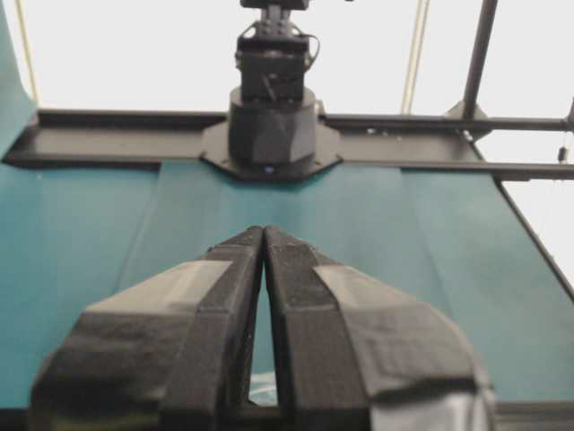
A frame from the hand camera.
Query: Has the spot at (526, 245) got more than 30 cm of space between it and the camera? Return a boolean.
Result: True
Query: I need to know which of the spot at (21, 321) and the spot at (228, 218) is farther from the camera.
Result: The spot at (228, 218)
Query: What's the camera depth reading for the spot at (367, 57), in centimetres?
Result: 97.4 cm
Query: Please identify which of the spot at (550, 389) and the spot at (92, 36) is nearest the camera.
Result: The spot at (550, 389)
